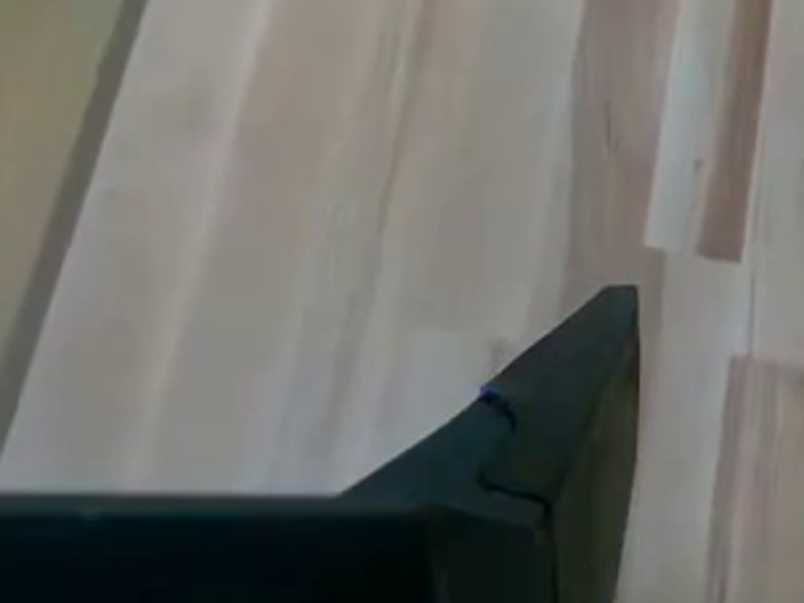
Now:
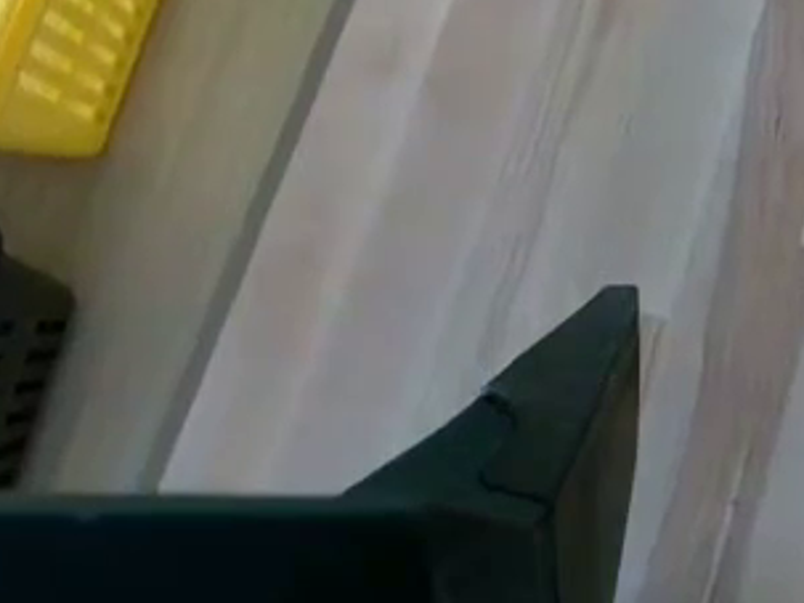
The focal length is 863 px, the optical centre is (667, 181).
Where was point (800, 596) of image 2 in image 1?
[683, 596]
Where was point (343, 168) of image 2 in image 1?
[157, 234]
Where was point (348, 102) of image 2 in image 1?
[155, 164]
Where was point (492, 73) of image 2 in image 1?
[309, 116]
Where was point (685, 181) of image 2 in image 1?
[522, 203]
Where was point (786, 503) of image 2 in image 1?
[659, 507]
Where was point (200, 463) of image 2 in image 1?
hidden
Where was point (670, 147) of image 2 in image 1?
[502, 171]
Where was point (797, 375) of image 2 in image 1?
[655, 380]
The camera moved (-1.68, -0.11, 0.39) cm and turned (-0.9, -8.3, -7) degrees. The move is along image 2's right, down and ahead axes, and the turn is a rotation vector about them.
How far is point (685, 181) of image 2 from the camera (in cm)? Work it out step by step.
Same point in image 1: (522, 203)
Lens distortion: small
Corrected for the turn = (522, 203) rotated by (0.9, 8.3, 7) degrees = (647, 179)
Shift in x = 647 − 685 = -38 px
Pixels from centre = 647 − 667 = -20 px
Depth = (focal length × move right − pixels from centre × move ahead) ÷ shift = (863 × (-1.68) − (-20) × 0.39) ÷ (-38) = (-1449.84 − (-7.8)) ÷ (-38) = -1442.04 ÷ (-38) = 37.9 cm
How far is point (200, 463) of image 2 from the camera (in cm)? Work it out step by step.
Same point in image 1: hidden, so can't triangulate
Estimated depth ≈ 33.9 cm
